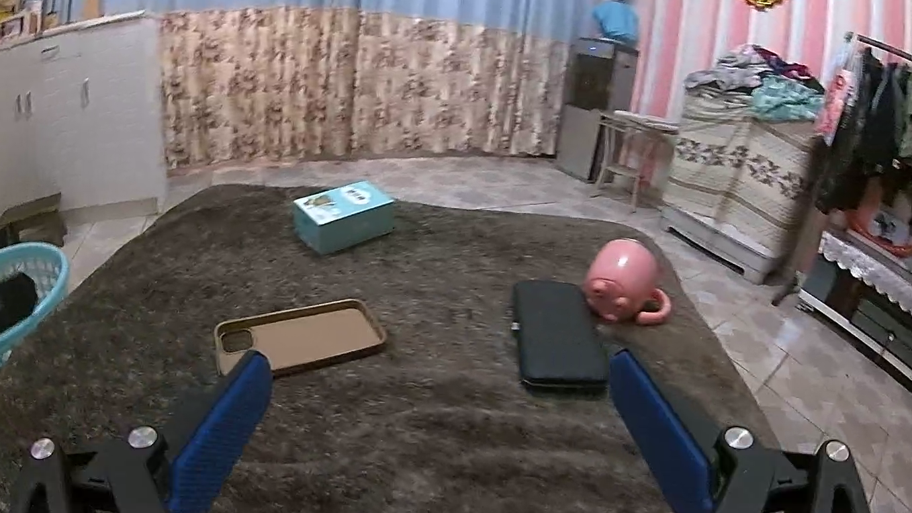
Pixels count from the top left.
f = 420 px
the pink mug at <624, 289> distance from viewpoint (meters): 0.398
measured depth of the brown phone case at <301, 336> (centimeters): 35.3
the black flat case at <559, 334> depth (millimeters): 368
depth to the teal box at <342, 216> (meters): 0.480
